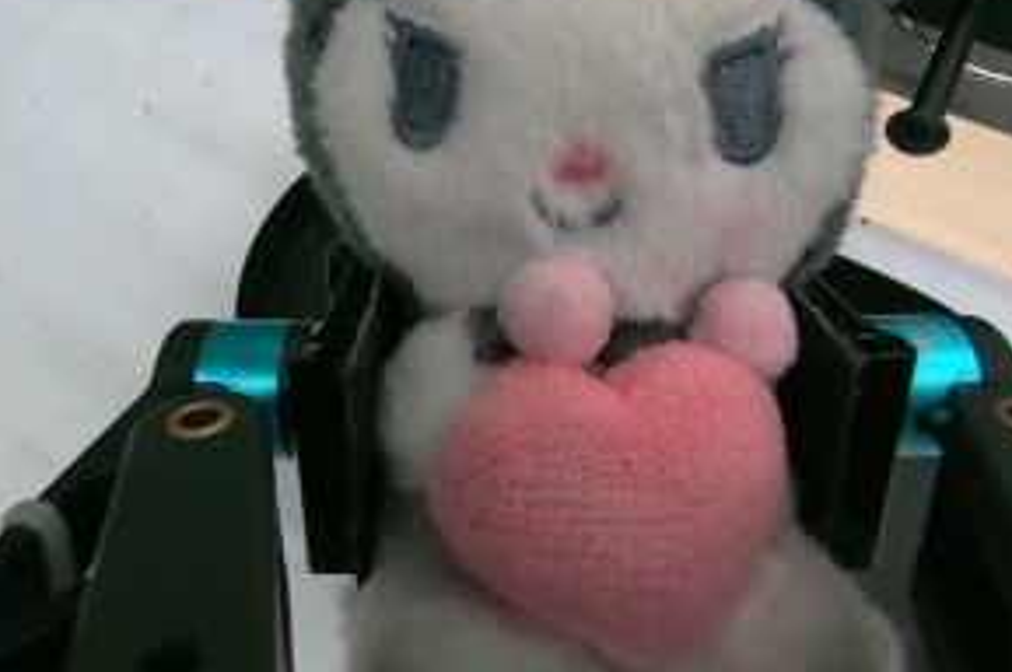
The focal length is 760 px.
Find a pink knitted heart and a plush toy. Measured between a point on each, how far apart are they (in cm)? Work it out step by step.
Pink knitted heart: pixel (611, 484), depth ≈ 4.8 cm
Plush toy: pixel (590, 1), depth ≈ 5.4 cm
Offset across the image ≈ 3.3 cm
Depth offset = 5.4 − 4.8 = 0.6 cm
Distance = √(offset across the image² + depth offset²) = √(3.3² + 0.6²) = 3.4 cm
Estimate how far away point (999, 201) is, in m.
0.336
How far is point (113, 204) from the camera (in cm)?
34.5
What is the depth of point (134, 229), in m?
0.338
